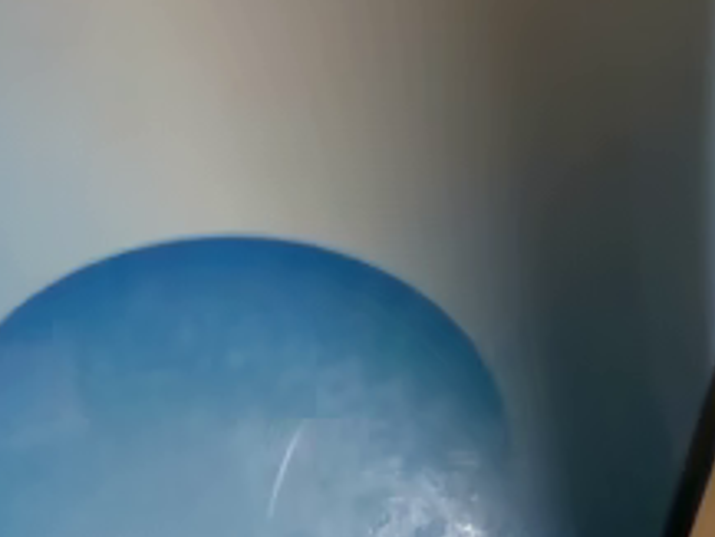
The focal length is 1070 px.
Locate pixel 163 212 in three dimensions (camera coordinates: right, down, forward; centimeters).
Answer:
(-1.3, -0.4, 7.0)

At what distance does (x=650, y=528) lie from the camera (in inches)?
3.36

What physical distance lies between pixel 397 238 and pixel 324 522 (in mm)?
24

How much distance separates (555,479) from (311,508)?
1.8cm

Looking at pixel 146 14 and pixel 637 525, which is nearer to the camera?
pixel 146 14

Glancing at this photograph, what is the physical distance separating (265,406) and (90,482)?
14mm

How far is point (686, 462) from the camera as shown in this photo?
0.273 feet

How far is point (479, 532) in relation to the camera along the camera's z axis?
84mm

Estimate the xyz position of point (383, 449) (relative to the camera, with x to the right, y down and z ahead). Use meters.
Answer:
(0.002, 0.013, 0.080)

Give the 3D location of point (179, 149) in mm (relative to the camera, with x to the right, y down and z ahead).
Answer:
(-12, -8, 68)

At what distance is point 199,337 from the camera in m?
0.074

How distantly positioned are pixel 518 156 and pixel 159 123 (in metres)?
0.023

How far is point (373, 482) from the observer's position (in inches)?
3.18

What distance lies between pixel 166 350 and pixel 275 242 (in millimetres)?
11

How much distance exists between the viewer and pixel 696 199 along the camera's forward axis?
0.243ft

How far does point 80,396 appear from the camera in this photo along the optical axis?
74 millimetres

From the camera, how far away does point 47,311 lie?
7.1 cm

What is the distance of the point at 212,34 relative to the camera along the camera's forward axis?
0.065 metres

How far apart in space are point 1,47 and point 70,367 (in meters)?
0.023
